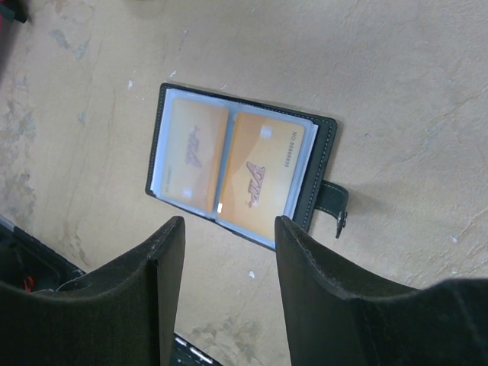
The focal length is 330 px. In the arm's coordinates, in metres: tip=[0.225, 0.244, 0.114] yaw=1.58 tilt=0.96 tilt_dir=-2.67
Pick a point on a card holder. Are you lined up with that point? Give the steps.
Card holder: pixel (241, 150)
Where the gripper would land if it went straight down: (303, 201)
Error right in the image: about -0.049 m
Error up in the image: about 0.036 m
Image right, in the arm's axes = (cos(yaw), sin(yaw)) = (cos(1.58), sin(1.58)) = (-0.009, 1.000)
Image up, in the arm's axes = (-sin(yaw), cos(yaw)) = (-1.000, -0.009)
Move = error right * image right + error up * image up = -0.049 * (-0.009, 1.000) + 0.036 * (-1.000, -0.009) = (-0.036, -0.049) m
Target = tip + move = (0.225, 0.244) + (-0.036, -0.049) = (0.189, 0.195) m
Distance to move = sqrt((-0.036)^2 + (-0.049)^2) = 0.061 m
Lined up (within 0.02 m)? 0.061 >= 0.02, so no
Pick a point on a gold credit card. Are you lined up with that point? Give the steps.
Gold credit card: pixel (268, 137)
Where the gripper would land if it went straight down: (303, 201)
Error right in the image: about -0.026 m
Error up in the image: about 0.045 m
Image right, in the arm's axes = (cos(yaw), sin(yaw)) = (cos(1.58), sin(1.58)) = (-0.009, 1.000)
Image up, in the arm's axes = (-sin(yaw), cos(yaw)) = (-1.000, -0.009)
Move = error right * image right + error up * image up = -0.026 * (-0.009, 1.000) + 0.045 * (-1.000, -0.009) = (-0.045, -0.026) m
Target = tip + move = (0.225, 0.244) + (-0.045, -0.026) = (0.180, 0.218) m
Distance to move = sqrt((-0.045)^2 + (-0.026)^2) = 0.052 m
Lined up (within 0.02 m)? 0.052 >= 0.02, so no
